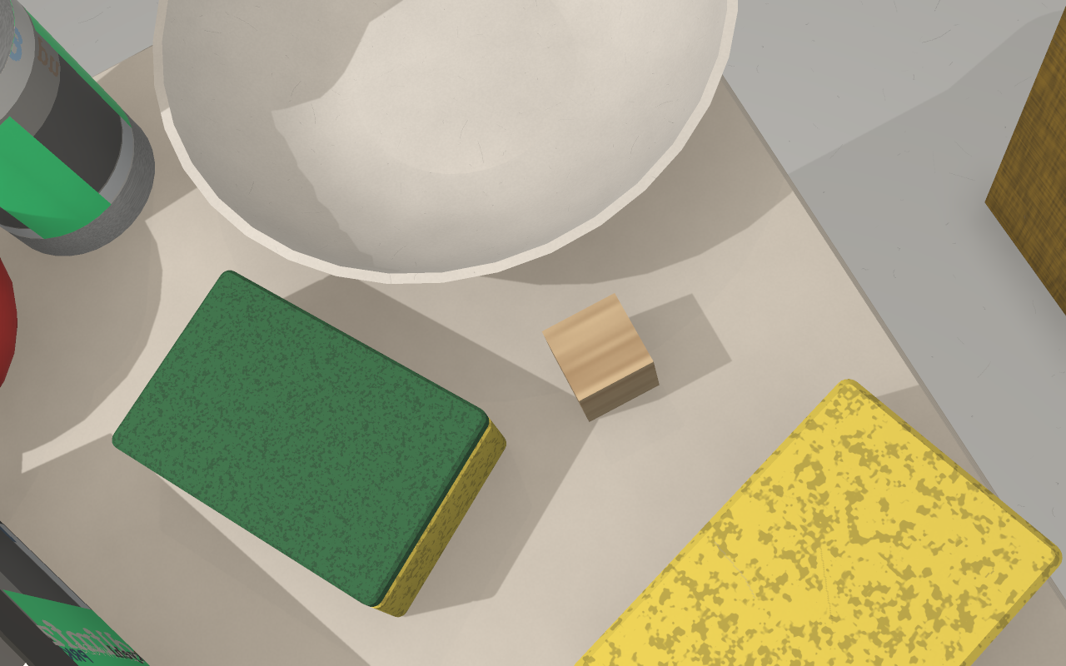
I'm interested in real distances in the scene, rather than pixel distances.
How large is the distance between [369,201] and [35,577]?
0.146 metres

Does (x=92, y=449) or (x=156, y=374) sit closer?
(x=156, y=374)

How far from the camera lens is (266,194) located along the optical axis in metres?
0.380

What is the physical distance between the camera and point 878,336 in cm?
36.1

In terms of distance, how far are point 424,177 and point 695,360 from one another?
0.103 meters

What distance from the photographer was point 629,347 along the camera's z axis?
348 millimetres

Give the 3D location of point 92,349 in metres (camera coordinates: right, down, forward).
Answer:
(-0.139, 0.005, 0.401)

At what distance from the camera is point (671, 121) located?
0.362 m

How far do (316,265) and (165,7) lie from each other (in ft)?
0.336

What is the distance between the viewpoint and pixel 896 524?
0.314 meters

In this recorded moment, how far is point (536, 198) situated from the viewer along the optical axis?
382 millimetres

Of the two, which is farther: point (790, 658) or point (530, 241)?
point (530, 241)

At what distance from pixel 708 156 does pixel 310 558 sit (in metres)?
0.167

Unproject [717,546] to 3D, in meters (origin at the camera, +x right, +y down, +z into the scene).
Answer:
(0.046, 0.054, 0.320)

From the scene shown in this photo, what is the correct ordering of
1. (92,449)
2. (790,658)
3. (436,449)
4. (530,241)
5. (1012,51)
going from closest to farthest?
(790,658) → (436,449) → (530,241) → (92,449) → (1012,51)

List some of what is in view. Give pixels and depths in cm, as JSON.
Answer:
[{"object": "block", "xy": [602, 357], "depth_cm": 34.8}]

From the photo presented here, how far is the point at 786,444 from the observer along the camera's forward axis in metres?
0.325

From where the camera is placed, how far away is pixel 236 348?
35.7 centimetres
